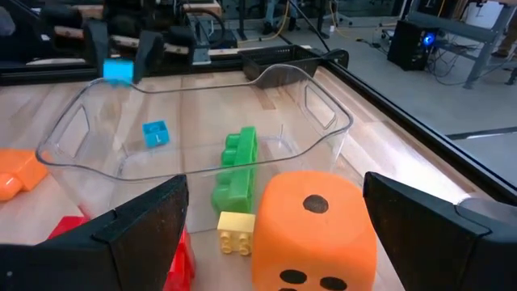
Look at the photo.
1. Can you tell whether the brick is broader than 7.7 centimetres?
nope
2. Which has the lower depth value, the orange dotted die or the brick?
orange dotted die
